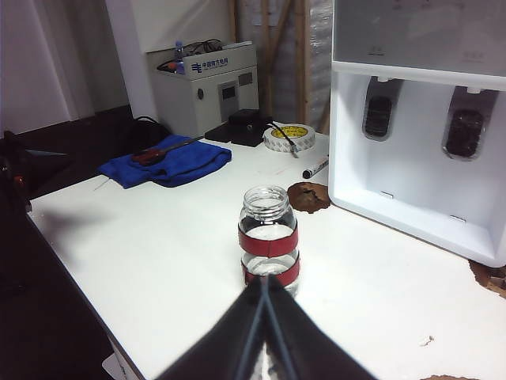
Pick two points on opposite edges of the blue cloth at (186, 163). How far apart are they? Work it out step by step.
Actual size ~ 24.3 cm
Endpoints: (112, 178), (230, 155)
Apparent size = sqrt((230 - 112)**2 + (178 - 155)**2) = 120 px
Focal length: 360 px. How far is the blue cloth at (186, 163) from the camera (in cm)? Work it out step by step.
Distance from the camera = focal length * actual size / apparent size = 360 * 24.3 / 120 = 72.9 cm
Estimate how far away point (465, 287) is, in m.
0.41
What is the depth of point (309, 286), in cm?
42.7
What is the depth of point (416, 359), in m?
0.34
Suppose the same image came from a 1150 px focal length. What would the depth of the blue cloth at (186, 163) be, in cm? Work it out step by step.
Distance from the camera = focal length * actual size / apparent size = 1150 * 24.3 / 120 = 232.9 cm
